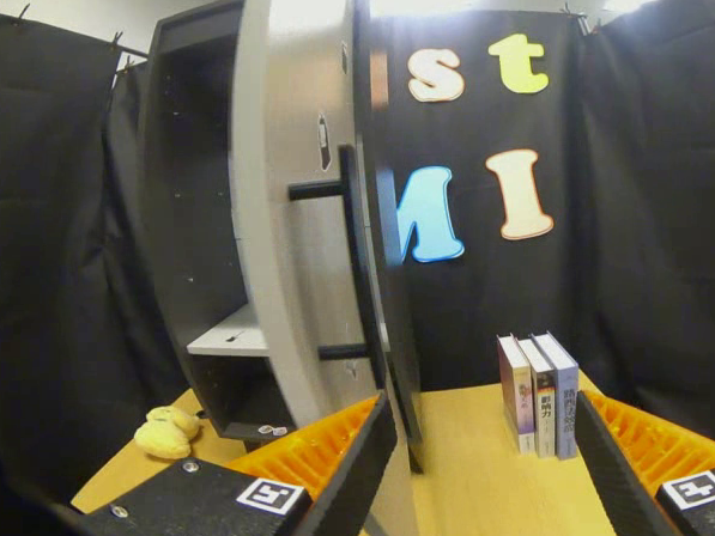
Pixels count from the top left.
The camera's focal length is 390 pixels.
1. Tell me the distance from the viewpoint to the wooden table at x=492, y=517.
48.2 cm
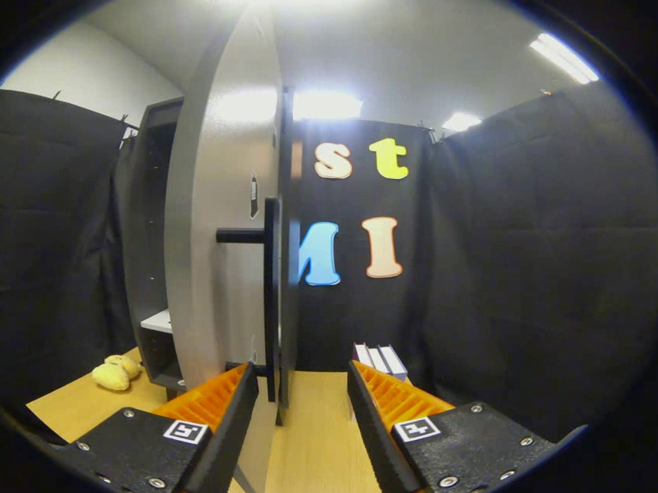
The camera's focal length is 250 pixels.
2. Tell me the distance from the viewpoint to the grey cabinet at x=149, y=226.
53.3 cm
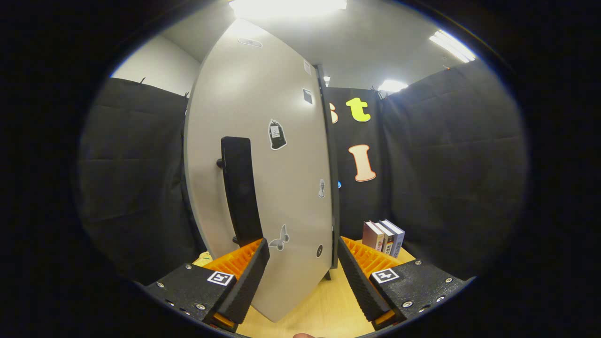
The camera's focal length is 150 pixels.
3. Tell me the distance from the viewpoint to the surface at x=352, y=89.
115.2 cm
